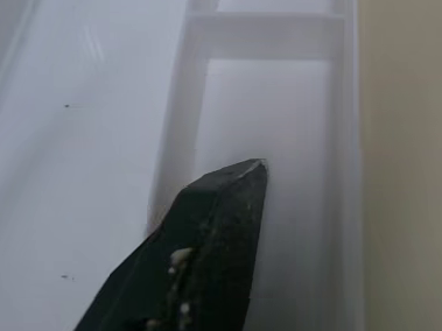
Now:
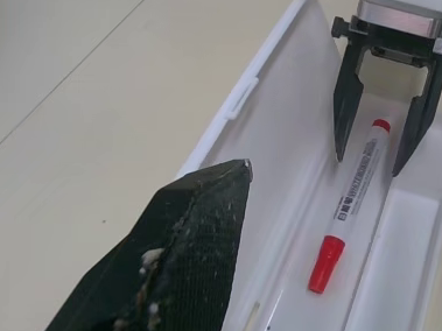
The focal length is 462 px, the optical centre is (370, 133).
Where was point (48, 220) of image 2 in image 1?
out of view
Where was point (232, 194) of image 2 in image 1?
on the gripper
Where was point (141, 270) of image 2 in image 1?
on the gripper
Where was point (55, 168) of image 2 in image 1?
out of view
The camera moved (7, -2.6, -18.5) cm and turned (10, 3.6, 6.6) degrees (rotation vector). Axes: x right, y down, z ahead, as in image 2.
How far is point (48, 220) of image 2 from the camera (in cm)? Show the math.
In image 1: out of view, so can't triangulate
Depth ≈ 27.3 cm
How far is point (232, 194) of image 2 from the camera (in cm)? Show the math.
In image 1: it moves with the camera, so can't triangulate
Depth ≈ 8.9 cm
